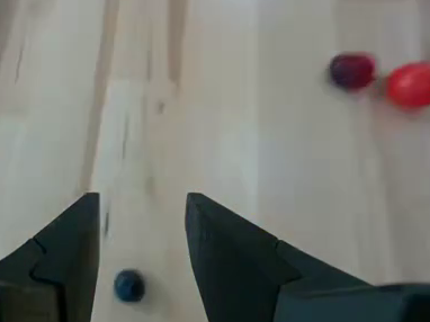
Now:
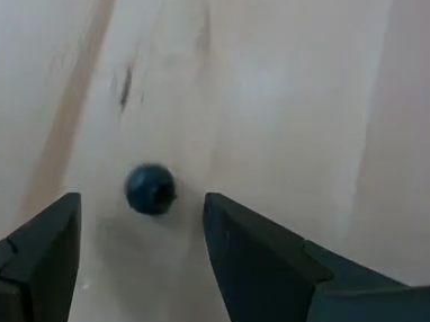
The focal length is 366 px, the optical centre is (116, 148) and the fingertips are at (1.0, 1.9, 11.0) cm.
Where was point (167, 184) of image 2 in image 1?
[139, 281]
